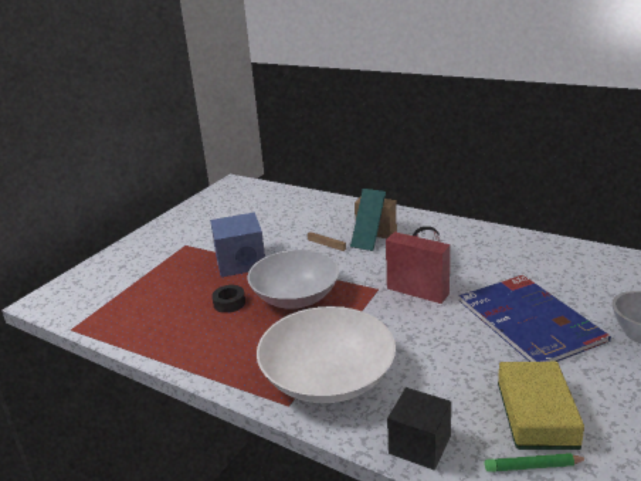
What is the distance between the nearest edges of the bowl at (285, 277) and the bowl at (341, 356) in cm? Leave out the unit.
4
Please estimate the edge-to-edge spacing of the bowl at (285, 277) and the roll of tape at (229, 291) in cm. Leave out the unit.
2
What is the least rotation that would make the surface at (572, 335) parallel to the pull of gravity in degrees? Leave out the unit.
90
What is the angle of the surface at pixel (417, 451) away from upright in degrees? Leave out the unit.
0
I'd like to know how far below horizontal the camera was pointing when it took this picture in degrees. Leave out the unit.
29
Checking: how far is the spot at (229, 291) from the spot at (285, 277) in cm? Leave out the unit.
10
